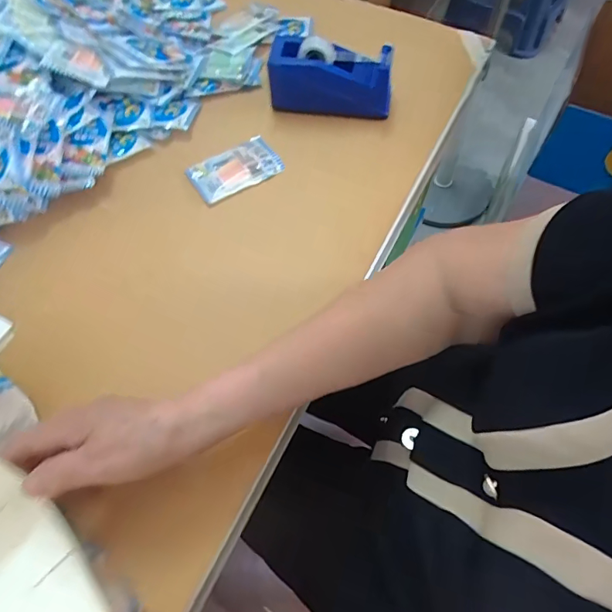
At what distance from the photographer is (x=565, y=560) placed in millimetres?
227

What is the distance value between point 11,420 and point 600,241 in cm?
44.9

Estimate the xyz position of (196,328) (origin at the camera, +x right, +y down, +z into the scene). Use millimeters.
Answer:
(-113, 23, 470)

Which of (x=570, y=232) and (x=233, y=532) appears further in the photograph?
(x=233, y=532)

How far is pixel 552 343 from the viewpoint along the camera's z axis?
0.887 ft

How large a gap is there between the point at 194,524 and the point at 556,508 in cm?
29.0

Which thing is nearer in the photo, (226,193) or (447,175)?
(226,193)

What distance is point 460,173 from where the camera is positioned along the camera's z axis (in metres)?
1.298

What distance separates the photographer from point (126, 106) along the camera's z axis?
55.5 centimetres

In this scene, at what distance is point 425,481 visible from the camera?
362 millimetres

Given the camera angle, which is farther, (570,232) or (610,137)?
(610,137)

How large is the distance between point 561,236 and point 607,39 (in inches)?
17.07

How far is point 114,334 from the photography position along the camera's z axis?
0.456 metres

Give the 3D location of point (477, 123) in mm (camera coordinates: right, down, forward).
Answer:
(503, -537, 1295)

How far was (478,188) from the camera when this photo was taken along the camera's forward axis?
1.304 meters

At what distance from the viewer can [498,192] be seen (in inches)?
47.36

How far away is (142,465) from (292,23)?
64.1 centimetres

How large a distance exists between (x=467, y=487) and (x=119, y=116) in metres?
0.550

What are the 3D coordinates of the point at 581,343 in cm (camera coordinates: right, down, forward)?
(15.5, 2.1, 24.9)

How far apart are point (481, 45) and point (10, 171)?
619mm

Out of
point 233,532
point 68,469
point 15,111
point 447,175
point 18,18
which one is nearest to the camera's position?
point 68,469

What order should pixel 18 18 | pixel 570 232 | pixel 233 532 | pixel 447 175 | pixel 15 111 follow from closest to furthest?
1. pixel 570 232
2. pixel 233 532
3. pixel 15 111
4. pixel 18 18
5. pixel 447 175

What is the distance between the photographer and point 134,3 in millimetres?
632
